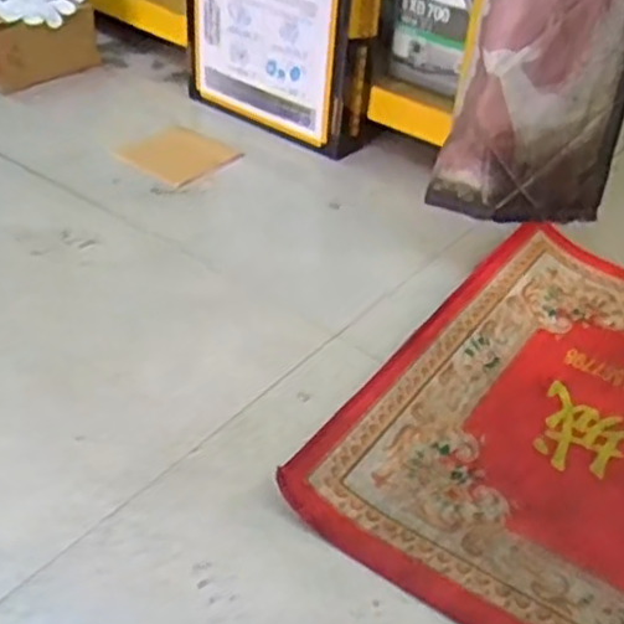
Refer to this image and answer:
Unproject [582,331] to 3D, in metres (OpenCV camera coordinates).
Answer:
(0.330, 0.024, 1.003)

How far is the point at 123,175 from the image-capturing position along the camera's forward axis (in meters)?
1.23

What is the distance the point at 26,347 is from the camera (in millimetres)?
917

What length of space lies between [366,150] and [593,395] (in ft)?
1.94

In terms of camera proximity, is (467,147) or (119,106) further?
(119,106)

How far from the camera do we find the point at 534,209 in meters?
1.00

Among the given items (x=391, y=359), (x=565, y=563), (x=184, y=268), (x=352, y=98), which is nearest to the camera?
(x=565, y=563)

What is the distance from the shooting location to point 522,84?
92.7 cm

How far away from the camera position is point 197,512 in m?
0.75

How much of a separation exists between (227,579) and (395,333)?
363mm

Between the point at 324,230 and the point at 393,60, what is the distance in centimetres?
32.6

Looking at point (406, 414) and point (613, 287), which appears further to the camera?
point (613, 287)

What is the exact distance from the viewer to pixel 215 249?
1.11 meters

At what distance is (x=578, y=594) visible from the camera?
2.325ft

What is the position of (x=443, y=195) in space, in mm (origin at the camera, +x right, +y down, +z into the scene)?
(164, -145, 1034)

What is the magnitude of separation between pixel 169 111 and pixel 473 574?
99.0 cm

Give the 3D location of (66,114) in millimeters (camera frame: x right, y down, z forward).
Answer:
(-407, -327, 1400)

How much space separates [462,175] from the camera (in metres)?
1.01

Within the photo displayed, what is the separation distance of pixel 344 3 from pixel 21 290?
1.958 ft

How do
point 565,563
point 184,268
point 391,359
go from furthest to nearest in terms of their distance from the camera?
point 184,268
point 391,359
point 565,563

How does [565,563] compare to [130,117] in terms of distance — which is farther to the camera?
[130,117]

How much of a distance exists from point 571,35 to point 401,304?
356 mm

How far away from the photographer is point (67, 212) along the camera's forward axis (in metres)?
1.14
